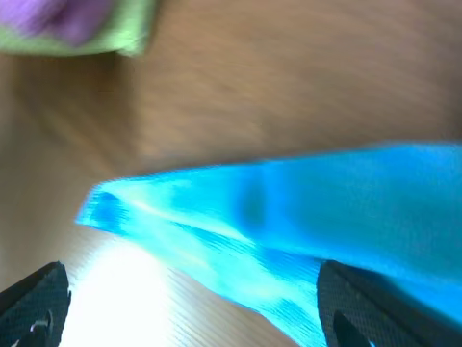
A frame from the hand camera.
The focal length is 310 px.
Prompt: Distance from the jaw tips to the purple cloth located at (69, 18) along the approach axis?
[A] 15.0 cm
[B] 5.9 cm
[C] 24.0 cm
[D] 9.4 cm
Response: A

Prompt: how much do i slide the jaws over and up or down so they're lined up on the yellow-green cloth located at (123, 35)
[A] left by 4.8 cm and down by 6.8 cm
[B] right by 4.8 cm and down by 6.8 cm
[C] right by 4.8 cm and up by 6.8 cm
[D] left by 4.8 cm and up by 6.8 cm
Response: D

Prompt: lateral offset of the purple cloth located at (69, 18) from the gripper fingers?
[A] left by 7.7 cm
[B] right by 7.7 cm
Response: A

Prompt: Along the gripper's forward direction, how far do the fingertips have left to the yellow-green cloth located at (123, 35)?
[A] 17.9 cm
[B] 8.5 cm
Response: A

